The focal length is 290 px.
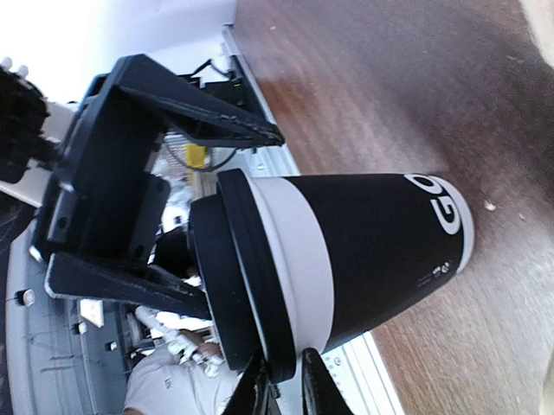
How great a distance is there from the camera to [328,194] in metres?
0.100

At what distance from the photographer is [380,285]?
0.305 feet

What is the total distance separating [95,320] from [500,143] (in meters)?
5.263

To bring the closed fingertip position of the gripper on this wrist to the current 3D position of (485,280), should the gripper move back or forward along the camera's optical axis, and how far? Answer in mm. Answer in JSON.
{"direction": "forward", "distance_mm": 30}

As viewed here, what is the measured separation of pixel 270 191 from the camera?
0.307 feet

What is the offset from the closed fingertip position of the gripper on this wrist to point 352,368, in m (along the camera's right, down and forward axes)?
(0.071, 0.112, 0.170)

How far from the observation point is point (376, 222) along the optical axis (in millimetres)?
98

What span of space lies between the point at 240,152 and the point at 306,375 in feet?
1.624

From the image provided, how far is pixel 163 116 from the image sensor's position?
0.135 meters

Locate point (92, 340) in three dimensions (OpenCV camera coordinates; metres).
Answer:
(-3.088, 2.205, 3.765)

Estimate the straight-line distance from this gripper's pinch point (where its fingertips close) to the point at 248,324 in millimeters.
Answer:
26

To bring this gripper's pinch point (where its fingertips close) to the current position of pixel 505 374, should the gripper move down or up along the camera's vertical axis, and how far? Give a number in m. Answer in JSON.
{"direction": "down", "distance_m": 0.036}

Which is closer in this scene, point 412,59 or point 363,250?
point 363,250

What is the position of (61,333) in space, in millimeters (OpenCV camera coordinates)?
(-3238, 1883, 3190)

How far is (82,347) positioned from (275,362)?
16.693 feet

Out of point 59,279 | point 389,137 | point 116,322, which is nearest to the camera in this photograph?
point 59,279

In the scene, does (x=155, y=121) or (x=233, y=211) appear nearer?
(x=233, y=211)

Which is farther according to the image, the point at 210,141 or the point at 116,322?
the point at 116,322

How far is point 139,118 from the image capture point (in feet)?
0.435

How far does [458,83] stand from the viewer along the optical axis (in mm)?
119

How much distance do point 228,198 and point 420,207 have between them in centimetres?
7.6

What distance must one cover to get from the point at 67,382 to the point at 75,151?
472.2 cm

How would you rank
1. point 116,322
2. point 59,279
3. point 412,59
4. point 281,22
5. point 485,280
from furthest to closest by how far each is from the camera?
point 116,322 > point 281,22 > point 412,59 > point 485,280 > point 59,279

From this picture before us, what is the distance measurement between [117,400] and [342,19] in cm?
550.3

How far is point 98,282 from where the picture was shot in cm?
9.8

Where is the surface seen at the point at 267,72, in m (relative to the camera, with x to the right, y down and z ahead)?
(-0.017, -0.174, 0.356)

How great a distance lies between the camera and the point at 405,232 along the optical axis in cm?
10.2
